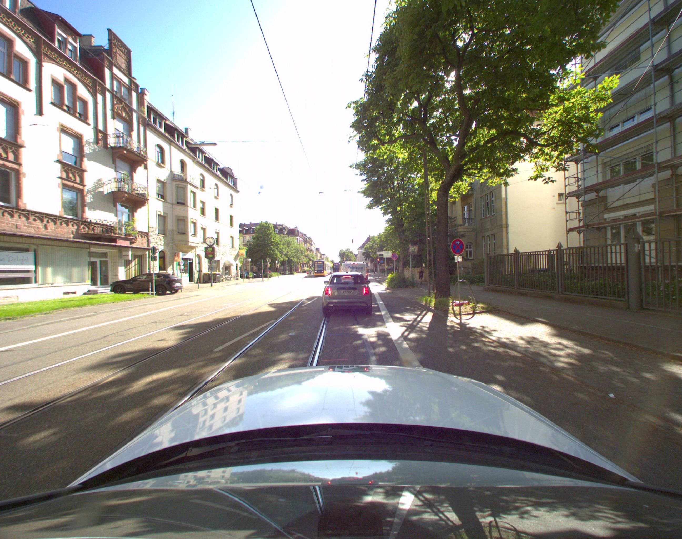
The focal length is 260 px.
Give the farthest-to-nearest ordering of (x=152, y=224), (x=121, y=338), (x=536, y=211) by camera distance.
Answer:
(x=152, y=224) → (x=536, y=211) → (x=121, y=338)

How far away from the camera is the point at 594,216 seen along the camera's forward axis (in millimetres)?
14337

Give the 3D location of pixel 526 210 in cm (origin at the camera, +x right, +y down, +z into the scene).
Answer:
(1583, -500, 2239)

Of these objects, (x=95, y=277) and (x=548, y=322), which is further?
(x=95, y=277)

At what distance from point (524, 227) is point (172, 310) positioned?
2631 centimetres

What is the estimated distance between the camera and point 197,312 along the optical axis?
997 centimetres

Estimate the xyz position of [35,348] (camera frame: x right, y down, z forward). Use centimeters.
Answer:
(-671, 173, 552)

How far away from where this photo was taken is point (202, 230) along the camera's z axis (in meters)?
33.1

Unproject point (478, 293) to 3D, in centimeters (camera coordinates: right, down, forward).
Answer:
(695, 131, 1333)

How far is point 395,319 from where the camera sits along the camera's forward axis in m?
7.78

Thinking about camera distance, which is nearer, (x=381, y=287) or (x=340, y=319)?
(x=340, y=319)

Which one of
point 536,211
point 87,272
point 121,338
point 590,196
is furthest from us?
point 536,211

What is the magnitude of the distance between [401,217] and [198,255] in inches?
1038

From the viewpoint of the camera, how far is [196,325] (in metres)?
7.42

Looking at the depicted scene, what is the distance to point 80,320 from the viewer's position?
946 cm

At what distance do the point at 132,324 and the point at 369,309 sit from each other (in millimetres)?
7541

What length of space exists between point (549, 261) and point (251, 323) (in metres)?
25.6

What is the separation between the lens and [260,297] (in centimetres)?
1522

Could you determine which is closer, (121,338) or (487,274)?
(121,338)

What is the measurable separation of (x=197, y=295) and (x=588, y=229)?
25630mm

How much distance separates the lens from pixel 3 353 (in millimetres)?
5326

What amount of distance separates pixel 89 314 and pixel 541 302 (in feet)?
57.8

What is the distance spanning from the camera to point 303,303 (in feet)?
38.2
